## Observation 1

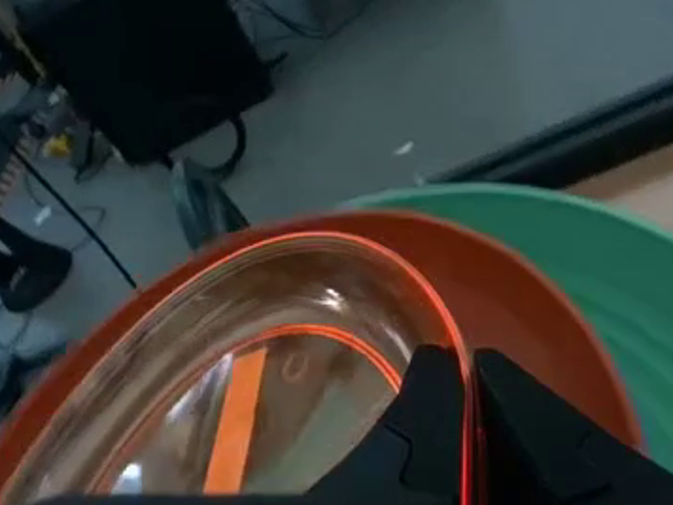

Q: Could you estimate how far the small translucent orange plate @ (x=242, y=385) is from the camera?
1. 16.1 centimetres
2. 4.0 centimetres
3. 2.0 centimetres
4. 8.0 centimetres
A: 1. 16.1 centimetres
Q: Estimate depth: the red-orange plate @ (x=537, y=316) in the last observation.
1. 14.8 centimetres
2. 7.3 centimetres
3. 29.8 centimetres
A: 1. 14.8 centimetres
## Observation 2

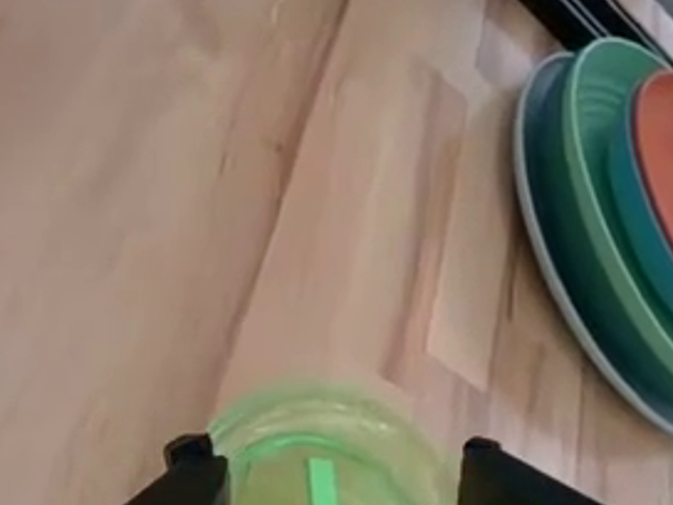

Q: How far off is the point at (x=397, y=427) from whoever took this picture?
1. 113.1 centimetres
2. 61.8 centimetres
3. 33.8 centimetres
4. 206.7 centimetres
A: 3. 33.8 centimetres
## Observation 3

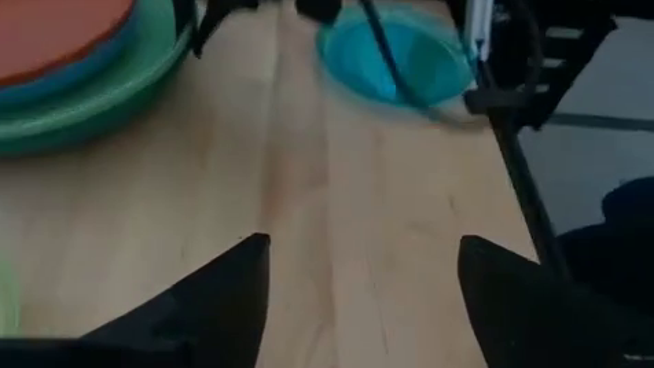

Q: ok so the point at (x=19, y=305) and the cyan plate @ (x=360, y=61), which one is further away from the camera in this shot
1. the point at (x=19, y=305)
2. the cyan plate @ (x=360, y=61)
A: 2. the cyan plate @ (x=360, y=61)
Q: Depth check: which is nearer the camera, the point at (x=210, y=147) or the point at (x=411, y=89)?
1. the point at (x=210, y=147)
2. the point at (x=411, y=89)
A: 1. the point at (x=210, y=147)
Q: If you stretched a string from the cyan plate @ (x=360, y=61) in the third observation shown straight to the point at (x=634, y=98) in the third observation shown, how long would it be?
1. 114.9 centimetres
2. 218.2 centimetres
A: 2. 218.2 centimetres
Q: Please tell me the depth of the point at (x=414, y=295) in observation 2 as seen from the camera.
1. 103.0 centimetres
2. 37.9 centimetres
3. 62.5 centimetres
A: 2. 37.9 centimetres
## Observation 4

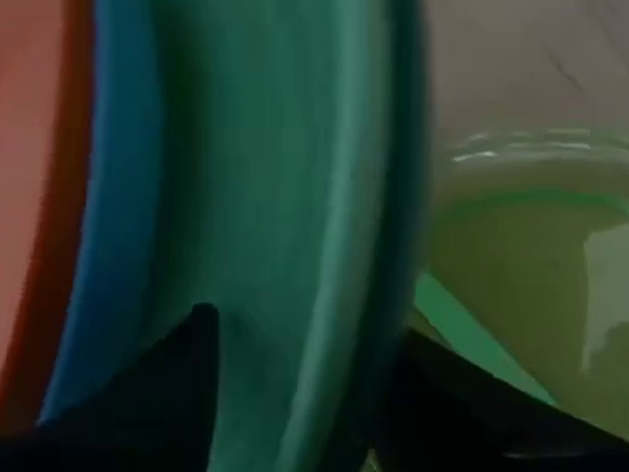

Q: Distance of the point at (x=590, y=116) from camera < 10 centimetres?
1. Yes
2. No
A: 2. No
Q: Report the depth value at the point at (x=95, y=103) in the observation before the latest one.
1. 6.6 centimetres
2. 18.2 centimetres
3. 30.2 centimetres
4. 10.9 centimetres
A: 3. 30.2 centimetres
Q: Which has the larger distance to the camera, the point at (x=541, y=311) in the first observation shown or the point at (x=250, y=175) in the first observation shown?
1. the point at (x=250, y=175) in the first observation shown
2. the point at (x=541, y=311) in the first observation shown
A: 1. the point at (x=250, y=175) in the first observation shown
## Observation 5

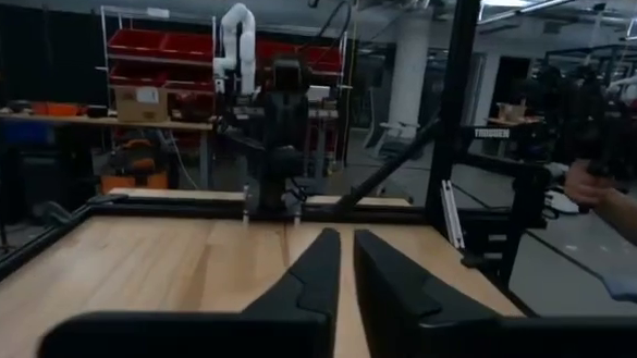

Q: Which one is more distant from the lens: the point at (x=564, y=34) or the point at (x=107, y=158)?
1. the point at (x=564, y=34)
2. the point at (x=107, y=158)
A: 1. the point at (x=564, y=34)
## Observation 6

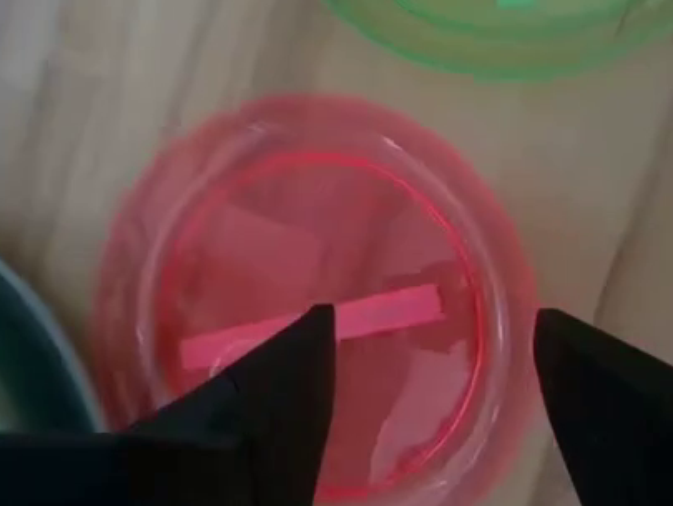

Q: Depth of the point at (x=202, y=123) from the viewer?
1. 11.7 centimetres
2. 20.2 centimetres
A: 2. 20.2 centimetres
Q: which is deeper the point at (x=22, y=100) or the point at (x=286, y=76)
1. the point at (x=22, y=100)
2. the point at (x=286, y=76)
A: 1. the point at (x=22, y=100)
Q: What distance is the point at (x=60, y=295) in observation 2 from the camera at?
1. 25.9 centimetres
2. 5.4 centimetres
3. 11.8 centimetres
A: 1. 25.9 centimetres
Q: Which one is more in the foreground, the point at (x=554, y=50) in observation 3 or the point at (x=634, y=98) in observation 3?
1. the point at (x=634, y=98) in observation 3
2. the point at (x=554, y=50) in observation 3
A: 2. the point at (x=554, y=50) in observation 3
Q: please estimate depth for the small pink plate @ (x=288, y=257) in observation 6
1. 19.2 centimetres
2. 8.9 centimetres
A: 1. 19.2 centimetres
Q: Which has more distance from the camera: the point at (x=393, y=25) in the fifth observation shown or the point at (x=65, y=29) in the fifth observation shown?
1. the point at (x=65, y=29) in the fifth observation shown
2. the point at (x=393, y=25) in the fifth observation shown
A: 2. the point at (x=393, y=25) in the fifth observation shown
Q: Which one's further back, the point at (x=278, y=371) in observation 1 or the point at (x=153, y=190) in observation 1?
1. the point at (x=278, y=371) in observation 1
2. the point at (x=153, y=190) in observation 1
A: 2. the point at (x=153, y=190) in observation 1
